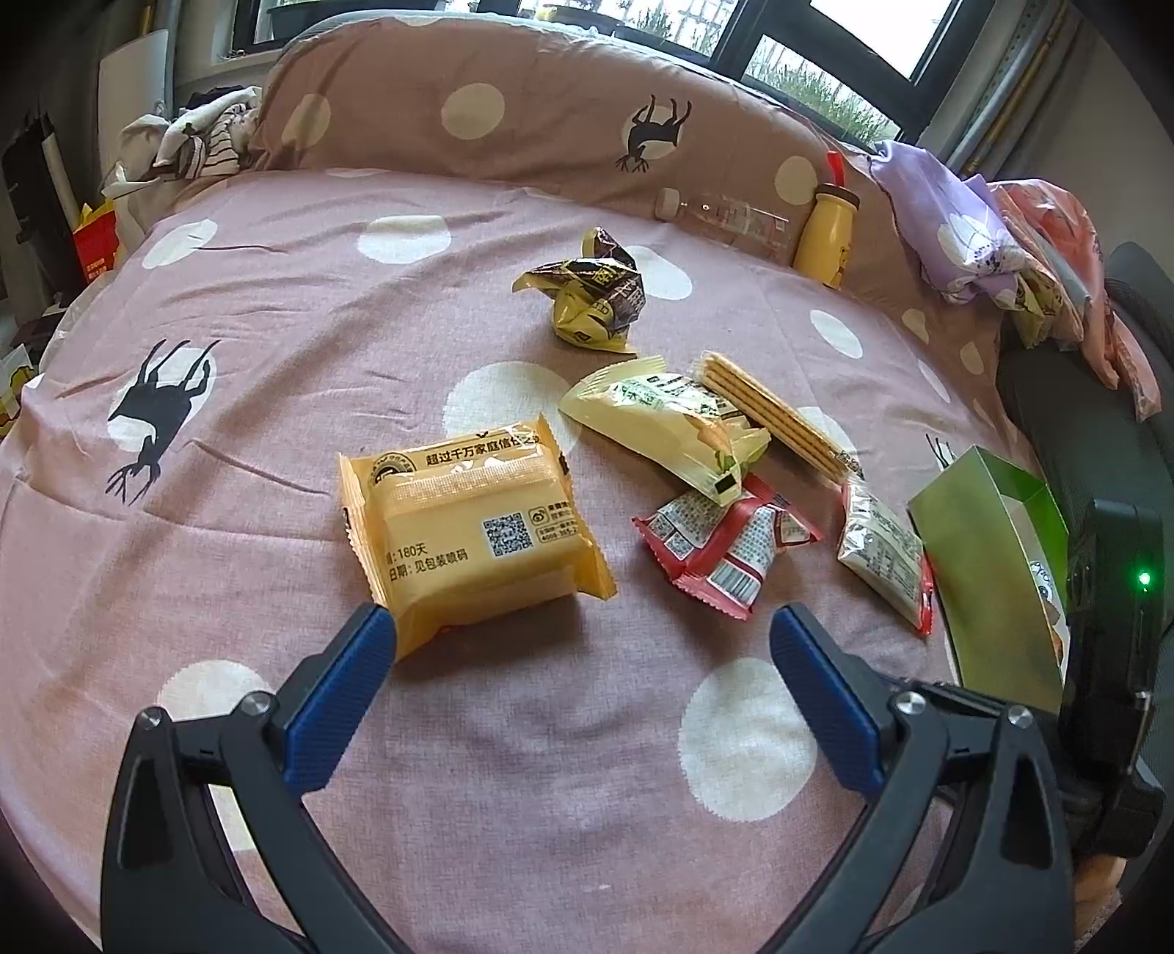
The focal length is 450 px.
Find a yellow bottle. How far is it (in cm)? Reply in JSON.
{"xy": [825, 243], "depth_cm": 44.9}
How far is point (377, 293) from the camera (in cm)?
22.2
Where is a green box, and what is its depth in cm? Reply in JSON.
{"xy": [960, 521], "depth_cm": 21.7}
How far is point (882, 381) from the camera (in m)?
0.358
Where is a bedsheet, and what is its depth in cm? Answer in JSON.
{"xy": [580, 773], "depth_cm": 13.1}
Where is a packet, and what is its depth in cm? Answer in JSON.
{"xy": [462, 531], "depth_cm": 14.2}
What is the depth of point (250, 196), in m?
0.261
